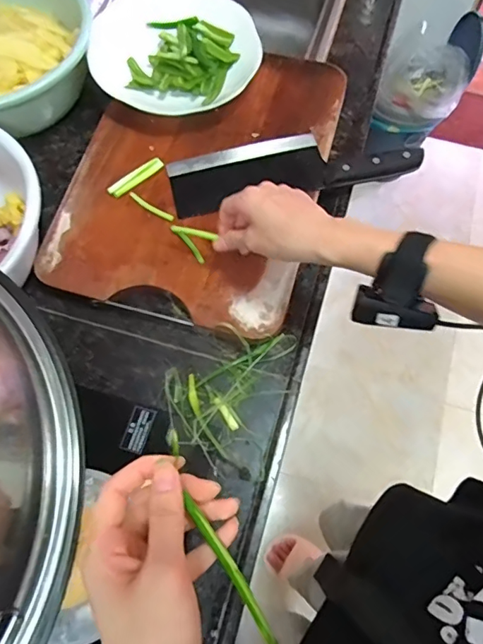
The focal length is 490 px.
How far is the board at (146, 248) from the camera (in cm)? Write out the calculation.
Opposite edges: (271, 54), (198, 326)
True size ~ 33.8 cm
Size in the image = sqrt((271 - 198)**2 + (326 - 54)**2) = 282 px
Depth = focal length * true size / size in the image = 490 * 33.8 / 282 = 58.7 cm
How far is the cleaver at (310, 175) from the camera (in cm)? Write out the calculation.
Opposite edges: (171, 194), (420, 147)
True size ~ 30.0 cm
Size in the image = sqrt((420 - 171)**2 + (194 - 147)**2) = 253 px
Depth = focal length * true size / size in the image = 490 * 30.0 / 253 = 58.1 cm
